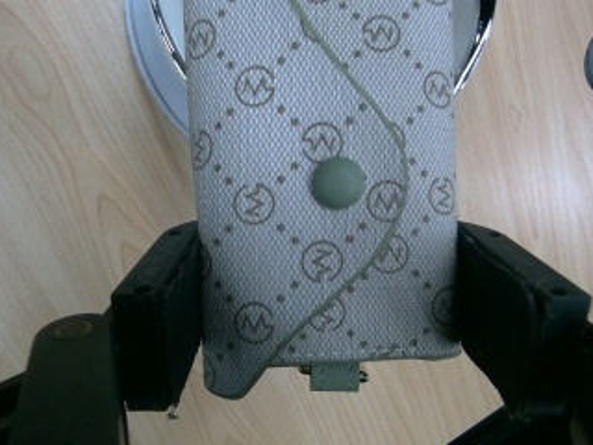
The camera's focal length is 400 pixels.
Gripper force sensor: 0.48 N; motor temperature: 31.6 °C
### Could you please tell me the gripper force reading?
0.48 N

### Identify the one closer to the camera: the spot at pixel [249, 238] or the spot at pixel [193, 421].
The spot at pixel [249, 238]

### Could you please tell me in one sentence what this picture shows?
A robot gripper is holding a grey patterned pouch or wallet with a green snap button above a light wooden surface.

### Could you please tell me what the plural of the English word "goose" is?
The plural of "goose" is "geese".

### What's the spatial distance between the spot at pixel [443, 377] and the grey key pouch at [323, 186]? (in millimeters) Roughly is fine.
302 millimetres

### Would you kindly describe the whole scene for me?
Two black gripper fingers are on either side of a grey pouch-like item with a curved flap, green trim and a green snap. Behind it is a light wood-grain surface, with a round, shiny-rimmed object partly hidden at the top. A small part of a dark object also shows at the right edge.

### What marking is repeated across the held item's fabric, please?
Circled letter-like emblems with dotted lines

